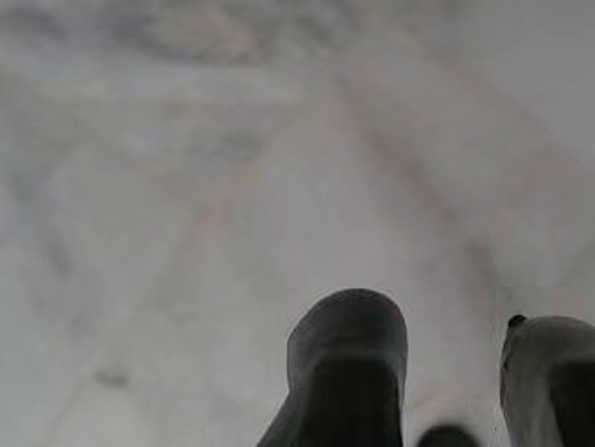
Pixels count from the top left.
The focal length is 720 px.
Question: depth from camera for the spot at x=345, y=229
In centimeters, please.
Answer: 67.4

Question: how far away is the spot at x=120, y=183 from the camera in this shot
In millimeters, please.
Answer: 726

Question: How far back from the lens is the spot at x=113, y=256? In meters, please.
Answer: 0.717

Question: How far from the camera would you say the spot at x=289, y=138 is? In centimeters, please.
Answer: 69.7

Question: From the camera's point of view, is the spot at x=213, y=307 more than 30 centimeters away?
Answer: Yes

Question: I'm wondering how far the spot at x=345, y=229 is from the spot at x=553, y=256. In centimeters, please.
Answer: 19.6

